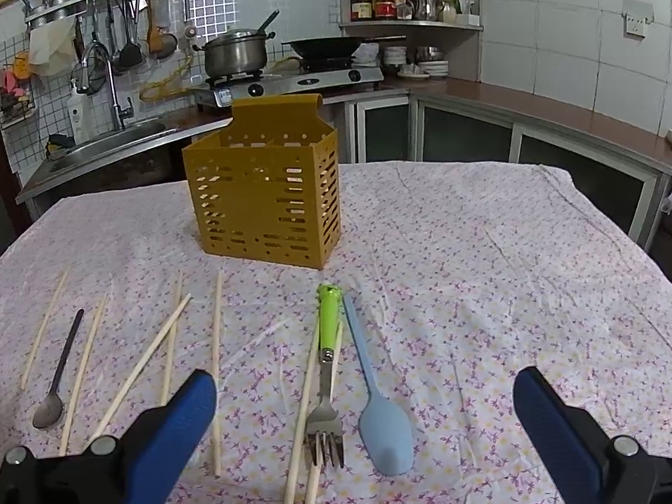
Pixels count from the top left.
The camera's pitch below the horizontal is 34 deg.
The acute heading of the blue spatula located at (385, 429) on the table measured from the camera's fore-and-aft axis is 13 deg.
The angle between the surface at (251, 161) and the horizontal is 89 deg.
